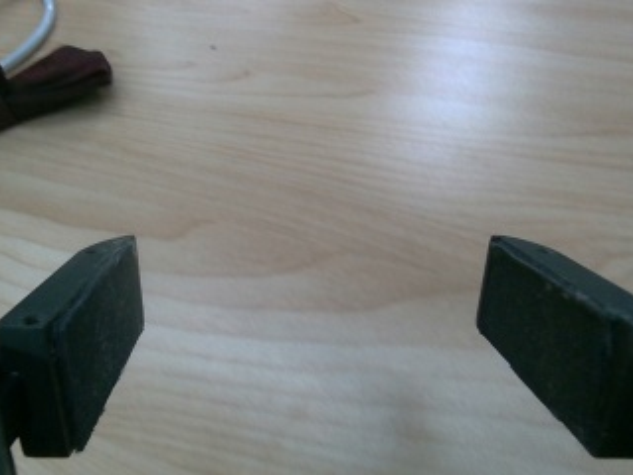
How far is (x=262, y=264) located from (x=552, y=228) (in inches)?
4.42

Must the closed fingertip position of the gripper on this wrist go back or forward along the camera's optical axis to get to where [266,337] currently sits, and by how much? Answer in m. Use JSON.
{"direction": "forward", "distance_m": 0.034}

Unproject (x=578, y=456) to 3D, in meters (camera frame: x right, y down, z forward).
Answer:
(0.074, 0.062, 0.130)

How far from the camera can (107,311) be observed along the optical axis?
0.077 m

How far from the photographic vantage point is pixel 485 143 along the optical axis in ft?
0.651

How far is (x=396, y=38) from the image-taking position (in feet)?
0.797

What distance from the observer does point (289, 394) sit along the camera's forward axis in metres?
0.136

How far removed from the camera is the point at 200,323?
0.148 meters

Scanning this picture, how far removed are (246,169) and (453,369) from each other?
0.114 metres

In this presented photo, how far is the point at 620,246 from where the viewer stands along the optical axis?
16.9cm

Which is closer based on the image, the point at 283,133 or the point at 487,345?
the point at 487,345

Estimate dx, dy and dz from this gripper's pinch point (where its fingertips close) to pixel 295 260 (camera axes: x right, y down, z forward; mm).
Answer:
(-6, 2, 51)

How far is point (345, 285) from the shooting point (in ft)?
0.517

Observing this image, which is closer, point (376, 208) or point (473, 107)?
point (376, 208)

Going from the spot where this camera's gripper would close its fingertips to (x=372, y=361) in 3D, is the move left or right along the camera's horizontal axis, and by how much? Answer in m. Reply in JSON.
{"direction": "right", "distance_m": 0.020}

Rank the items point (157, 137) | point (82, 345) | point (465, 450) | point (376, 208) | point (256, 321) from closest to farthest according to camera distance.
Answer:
point (82, 345) < point (465, 450) < point (256, 321) < point (376, 208) < point (157, 137)

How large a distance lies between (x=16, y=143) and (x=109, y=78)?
5.5 centimetres

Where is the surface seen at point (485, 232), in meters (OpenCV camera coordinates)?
(0.064, -0.002, 0.171)

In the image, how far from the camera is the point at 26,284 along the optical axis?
0.508 feet

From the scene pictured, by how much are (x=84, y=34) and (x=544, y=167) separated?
26.1 centimetres

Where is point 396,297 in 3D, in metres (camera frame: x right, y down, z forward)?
(0.028, 0.021, 0.156)

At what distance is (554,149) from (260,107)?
135 millimetres

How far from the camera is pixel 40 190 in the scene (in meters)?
0.180

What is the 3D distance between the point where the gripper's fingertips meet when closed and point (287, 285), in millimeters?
47

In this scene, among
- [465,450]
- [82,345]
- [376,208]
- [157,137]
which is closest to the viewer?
[82,345]

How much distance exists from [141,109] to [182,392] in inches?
5.68
